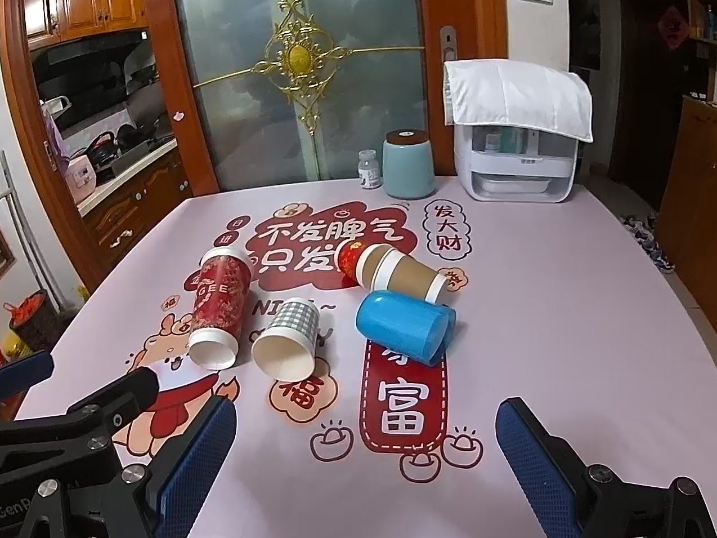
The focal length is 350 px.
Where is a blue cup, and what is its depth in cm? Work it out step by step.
Location: (414, 328)
Endpoints: (396, 352), (412, 297)
Span in pixels = sqrt((412 - 396)^2 + (352 - 297)^2) = 57 px
Real span: about 6.4 cm
Distance from the camera = focal length * real span / span in pixels = 350 * 6.4 / 57 = 39.3 cm
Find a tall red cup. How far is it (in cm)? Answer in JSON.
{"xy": [224, 282], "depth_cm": 43.4}
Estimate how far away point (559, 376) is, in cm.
35.7
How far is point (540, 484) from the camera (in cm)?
8.2
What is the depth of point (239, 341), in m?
0.45
